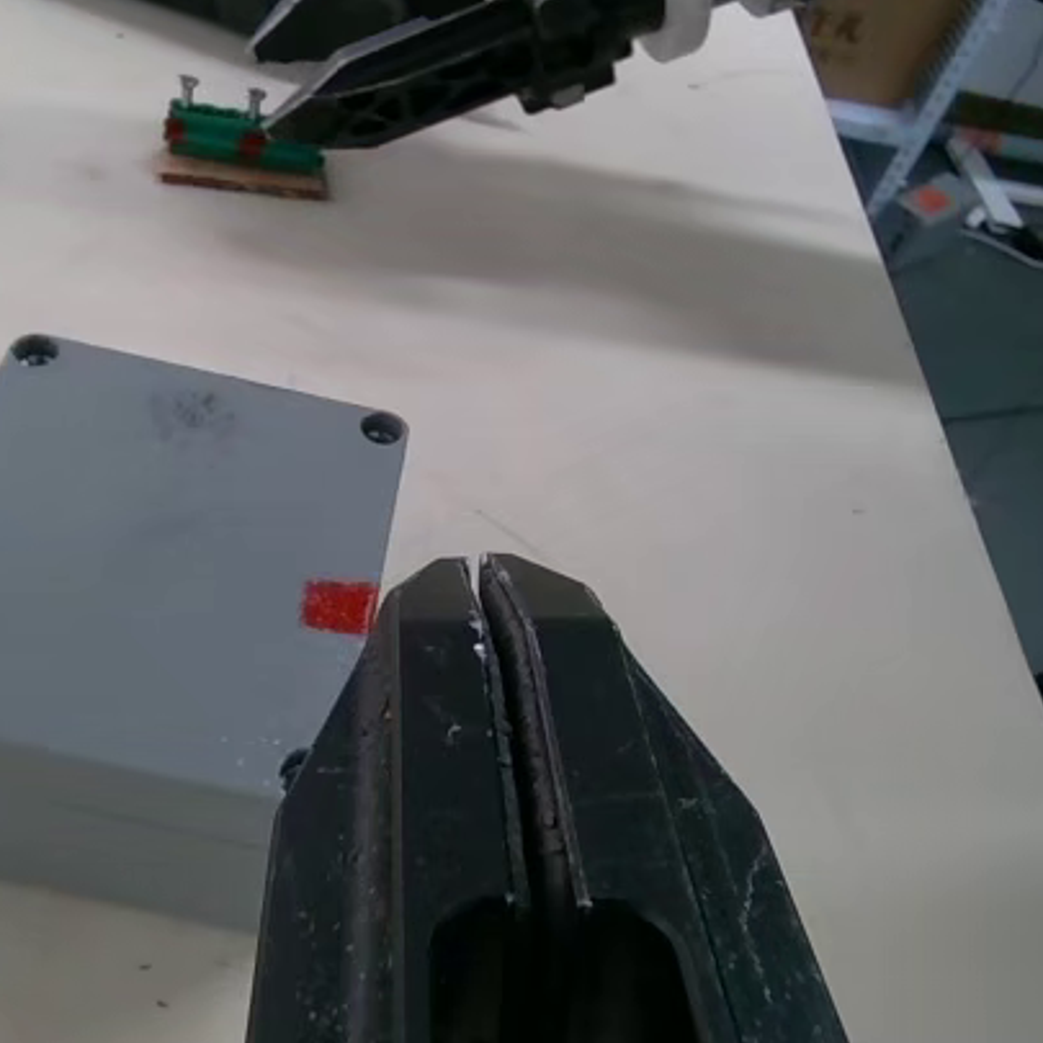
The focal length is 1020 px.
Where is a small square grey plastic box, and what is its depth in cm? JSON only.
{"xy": [106, 624], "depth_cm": 13.9}
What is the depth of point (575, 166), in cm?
34.4
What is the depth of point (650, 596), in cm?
23.1
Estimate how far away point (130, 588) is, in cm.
14.3
